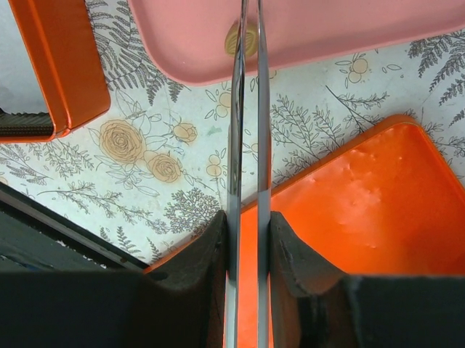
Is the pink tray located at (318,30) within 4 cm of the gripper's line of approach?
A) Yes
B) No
B)

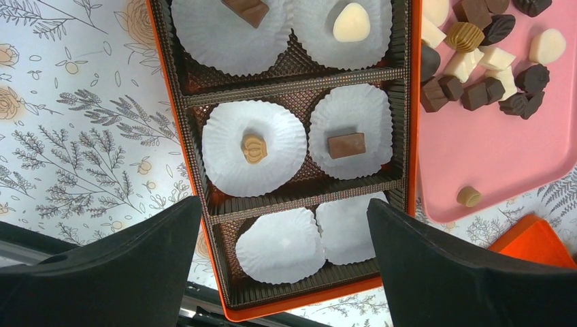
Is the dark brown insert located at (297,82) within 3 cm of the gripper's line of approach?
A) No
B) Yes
B)

